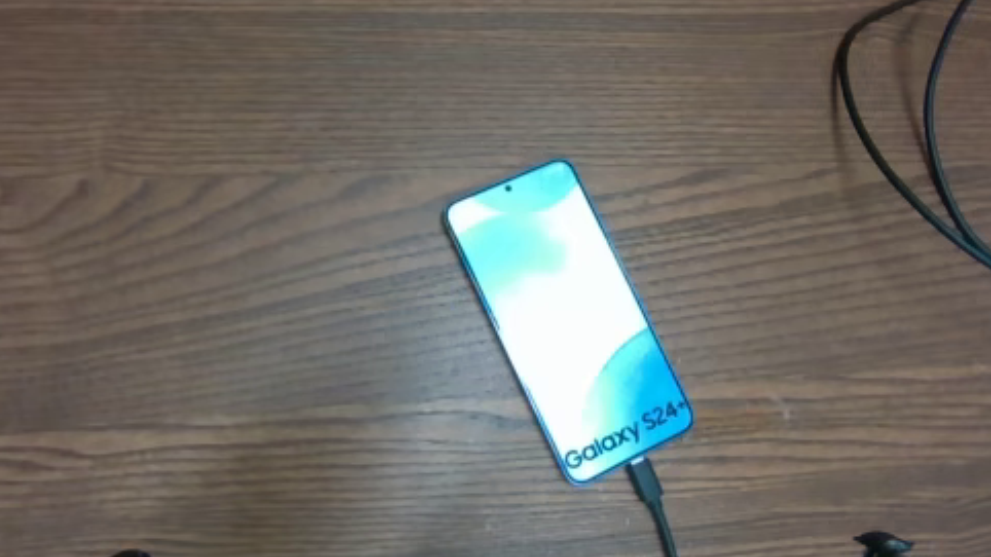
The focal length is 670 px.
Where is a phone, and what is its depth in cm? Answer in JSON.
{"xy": [554, 288], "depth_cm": 34.3}
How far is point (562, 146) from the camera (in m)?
0.363
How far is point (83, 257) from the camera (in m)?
0.322
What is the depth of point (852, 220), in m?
0.383
